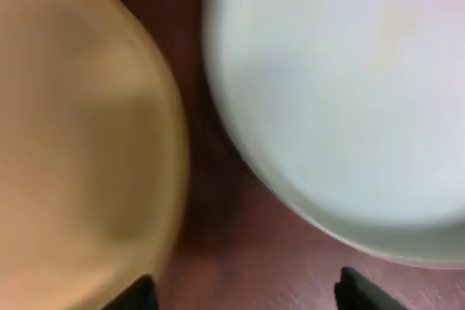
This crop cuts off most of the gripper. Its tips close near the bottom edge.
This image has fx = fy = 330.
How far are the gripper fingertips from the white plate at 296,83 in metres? 0.10
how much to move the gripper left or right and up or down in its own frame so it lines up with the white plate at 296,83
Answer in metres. 0.03 right, 0.05 up
